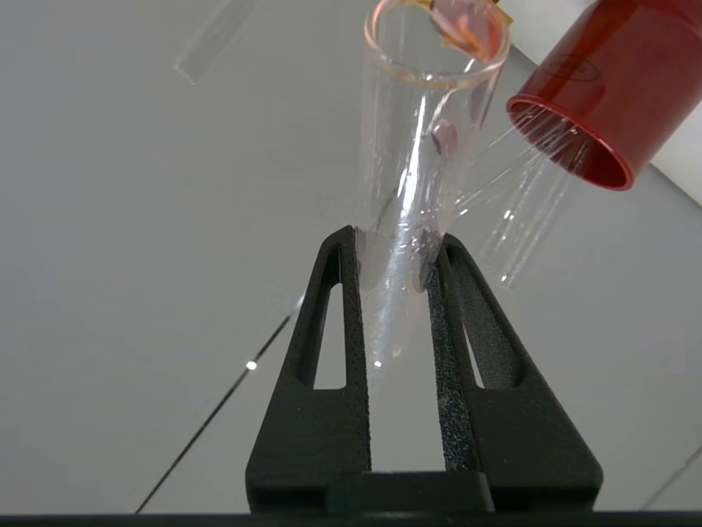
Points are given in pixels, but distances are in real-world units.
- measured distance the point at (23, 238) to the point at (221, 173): 0.205 m
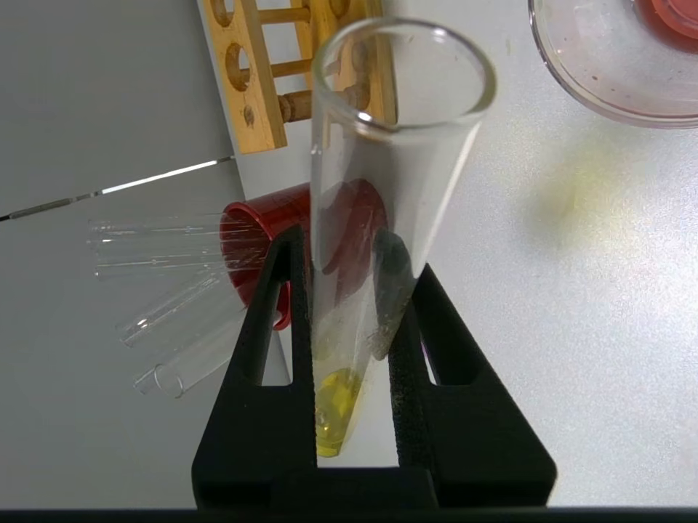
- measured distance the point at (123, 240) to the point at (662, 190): 0.377 m
